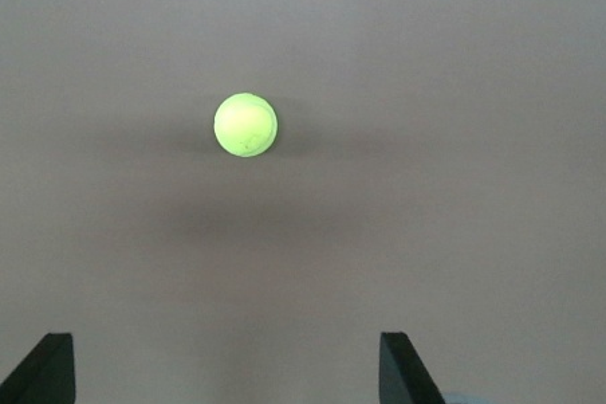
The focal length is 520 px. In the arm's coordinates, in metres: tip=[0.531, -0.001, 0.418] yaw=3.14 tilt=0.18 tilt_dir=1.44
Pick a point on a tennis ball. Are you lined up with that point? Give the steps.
Tennis ball: at (247, 124)
Going straight down, the gripper lands at: (259, 110)
Offset right in the image ≈ -0.013 m
Offset up in the image ≈ -0.013 m
Image right, in the arm's axes = (cos(yaw), sin(yaw)) = (cos(3.14), sin(3.14)) = (-1.000, 0.002)
Image up, in the arm's axes = (-sin(yaw), cos(yaw)) = (-0.002, -1.000)
Move = offset right * image right + offset up * image up = -0.013 * (-1.000, 0.002) + (-0.013) * (-0.002, -1.000) = (0.013, 0.013) m
New position = tip + move = (0.531, -0.001) + (0.013, 0.013) = (0.544, 0.012) m
Length of the move = sqrt(0.013^2 + 0.013^2) = 0.018 m
Lined up (within 0.02 m)? 0.018 < 0.02, so yes
